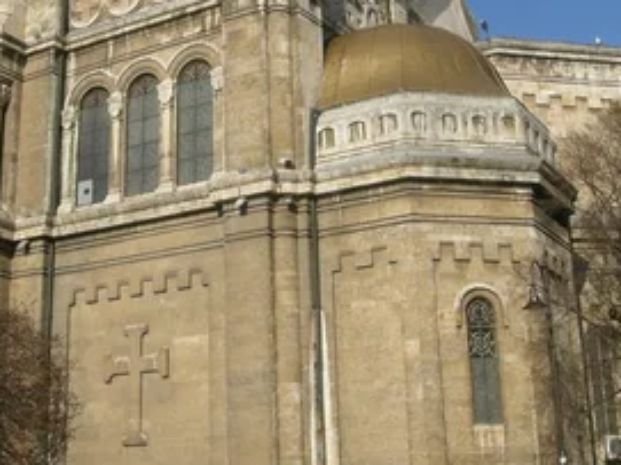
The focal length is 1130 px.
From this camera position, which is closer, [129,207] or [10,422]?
[10,422]

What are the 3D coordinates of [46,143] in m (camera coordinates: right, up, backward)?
(-6.69, 2.26, -28.33)

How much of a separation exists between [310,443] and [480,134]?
24.5 ft

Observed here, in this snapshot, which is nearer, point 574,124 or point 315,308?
point 315,308

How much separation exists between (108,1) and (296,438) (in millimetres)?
12641

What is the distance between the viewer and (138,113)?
27.8m

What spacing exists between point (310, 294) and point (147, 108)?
6.93 meters

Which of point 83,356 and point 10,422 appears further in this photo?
point 83,356

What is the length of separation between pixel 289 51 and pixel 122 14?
18.0ft

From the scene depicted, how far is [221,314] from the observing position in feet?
80.6

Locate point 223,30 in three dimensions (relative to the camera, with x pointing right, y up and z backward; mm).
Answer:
(-2045, 4737, -26260)

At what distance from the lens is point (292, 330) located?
929 inches

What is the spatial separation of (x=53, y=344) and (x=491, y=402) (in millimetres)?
10053

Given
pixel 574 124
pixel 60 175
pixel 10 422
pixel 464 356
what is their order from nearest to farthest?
pixel 10 422, pixel 464 356, pixel 60 175, pixel 574 124

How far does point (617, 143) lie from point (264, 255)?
370 inches

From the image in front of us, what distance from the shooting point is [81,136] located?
28699 millimetres

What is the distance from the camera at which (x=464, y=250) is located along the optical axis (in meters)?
23.7

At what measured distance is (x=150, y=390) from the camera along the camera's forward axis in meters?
25.5

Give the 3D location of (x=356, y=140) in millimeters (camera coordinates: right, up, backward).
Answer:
(993, 1999, -24635)

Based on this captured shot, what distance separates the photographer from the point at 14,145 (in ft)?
94.1

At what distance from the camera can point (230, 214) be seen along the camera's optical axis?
2457 centimetres

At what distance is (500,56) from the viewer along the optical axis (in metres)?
34.3

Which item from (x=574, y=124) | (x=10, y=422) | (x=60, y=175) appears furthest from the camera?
(x=574, y=124)
